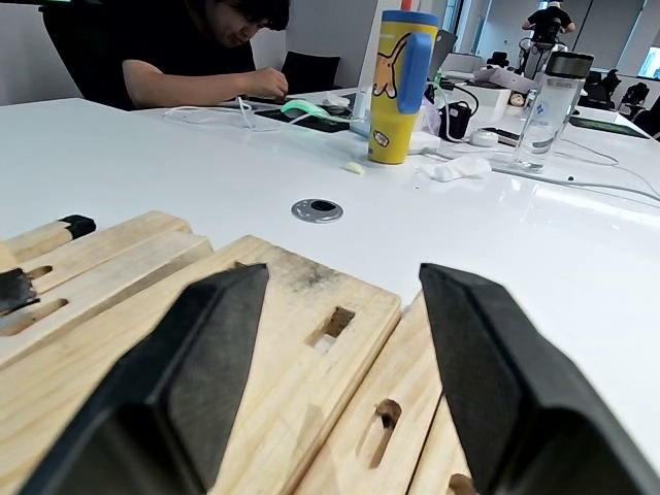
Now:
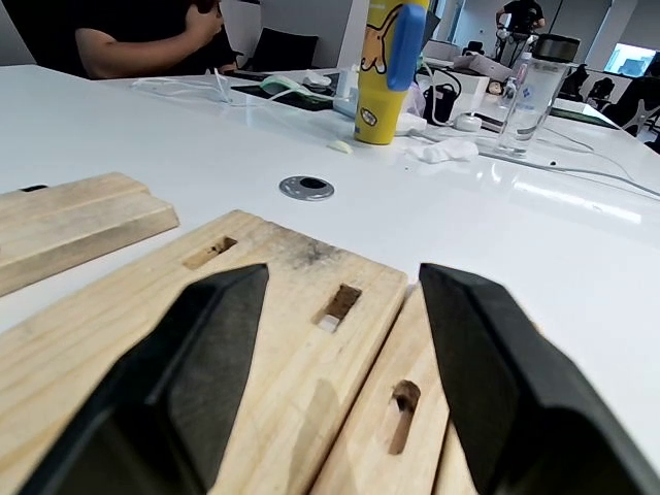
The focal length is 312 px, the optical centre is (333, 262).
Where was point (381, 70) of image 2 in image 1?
[391, 95]
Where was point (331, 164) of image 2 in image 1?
[342, 186]
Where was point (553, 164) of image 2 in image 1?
[570, 179]
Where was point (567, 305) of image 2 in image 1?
[568, 327]
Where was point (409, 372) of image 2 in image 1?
[393, 392]
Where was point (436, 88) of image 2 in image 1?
[450, 106]
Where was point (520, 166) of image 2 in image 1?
[536, 182]
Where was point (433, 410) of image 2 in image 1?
[412, 428]
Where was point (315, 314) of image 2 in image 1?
[309, 334]
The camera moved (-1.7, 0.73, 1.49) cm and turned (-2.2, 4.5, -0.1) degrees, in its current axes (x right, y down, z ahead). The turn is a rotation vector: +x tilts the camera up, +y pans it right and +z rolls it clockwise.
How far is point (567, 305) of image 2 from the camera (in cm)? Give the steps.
Match in image 1: (568, 327)
Lens distortion: small
Corrected for the turn = (568, 327) rotated by (2.2, -4.5, 0.1) degrees = (530, 312)
Disparity in x = 530 − 567 = -37 px
Pixels from centre = 530 − 333 = 197 px
Depth = (focal length × move right − pixels from centre × move ahead) ÷ disparity = (312 × (-1.7) − 197 × 1.49) ÷ (-37) = (-530.4 − 293.53) ÷ (-37) = -823.93 ÷ (-37) = 22.3 cm
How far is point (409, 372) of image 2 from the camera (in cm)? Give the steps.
Match in image 1: (393, 392)
Lens distortion: small
Corrected for the turn = (393, 392) rotated by (2.2, -4.5, 0.1) degrees = (367, 377)
Disparity in x = 367 − 409 = -42 px
Pixels from centre = 367 − 333 = 34 px
Depth = (focal length × move right − pixels from centre × move ahead) ÷ disparity = (312 × (-1.7) − 34 × 1.49) ÷ (-42) = (-530.4 − 50.66) ÷ (-42) = -581.06 ÷ (-42) = 13.8 cm
